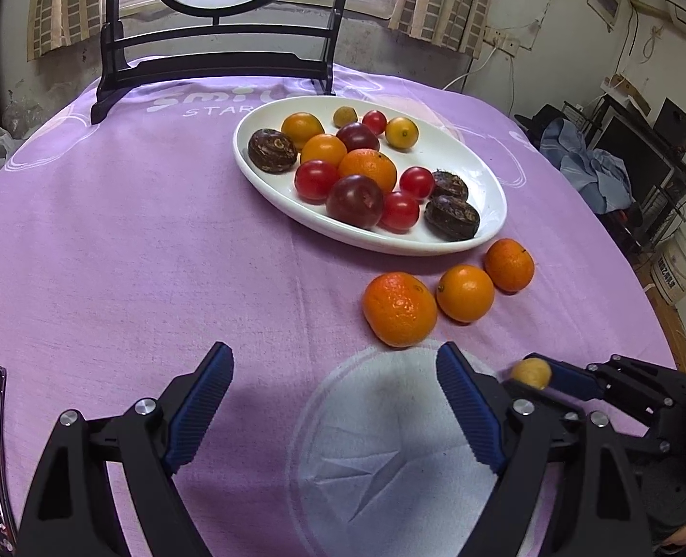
- depth at the spot at pixel [343, 337] (mm): 165
- depth at the spot at pixel [133, 127] (mm): 248
- depth at the spot at pixel [347, 514] (mm): 108
- depth at the spot at pixel [209, 312] (mm): 155
- depth at the spot at pixel [331, 523] (mm): 104
